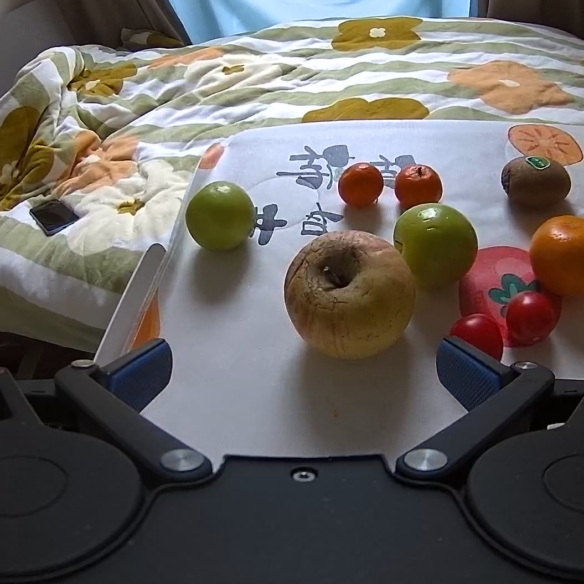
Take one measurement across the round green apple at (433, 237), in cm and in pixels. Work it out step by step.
True size ~ 5.4 cm
Opposite edges: (415, 206), (459, 278)
Size in the image = sqrt((459 - 415)**2 + (278 - 206)**2) = 84 px
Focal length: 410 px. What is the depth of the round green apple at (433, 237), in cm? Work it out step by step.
Distance from the camera = focal length * true size / size in the image = 410 * 5.4 / 84 = 26.4 cm
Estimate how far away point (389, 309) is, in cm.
20.5
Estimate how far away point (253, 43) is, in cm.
116.3
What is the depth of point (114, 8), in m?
1.396
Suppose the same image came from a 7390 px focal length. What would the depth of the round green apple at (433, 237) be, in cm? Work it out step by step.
Distance from the camera = focal length * true size / size in the image = 7390 * 5.4 / 84 = 475.1 cm
